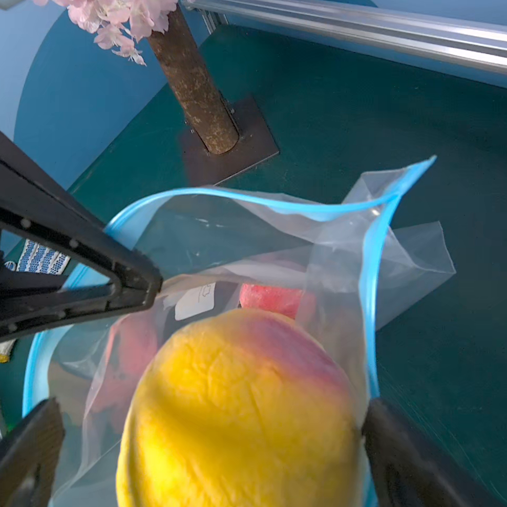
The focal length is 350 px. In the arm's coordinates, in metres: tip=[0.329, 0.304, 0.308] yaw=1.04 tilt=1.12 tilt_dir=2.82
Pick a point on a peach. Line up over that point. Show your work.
Peach: pixel (242, 417)
Spot straight below the gripper: (208, 425)
Error right in the picture: about 0.011 m
Error up in the picture: about 0.001 m
Picture right, in the arm's axes = (cos(yaw), sin(yaw)) = (cos(1.04), sin(1.04)) = (0.506, 0.862)
Picture up, in the arm's axes = (-sin(yaw), cos(yaw)) = (-0.862, 0.506)
Move = error right * picture right + error up * picture up = 0.011 * (0.506, 0.862) + 0.001 * (-0.862, 0.506) = (0.005, 0.010) m
New position = tip + move = (0.329, 0.304) + (0.005, 0.010) = (0.334, 0.314) m
Distance to move = sqrt(0.005^2 + 0.010^2) = 0.011 m
Lined up to begin with (within 0.02 m)? 0.011 < 0.02, so yes
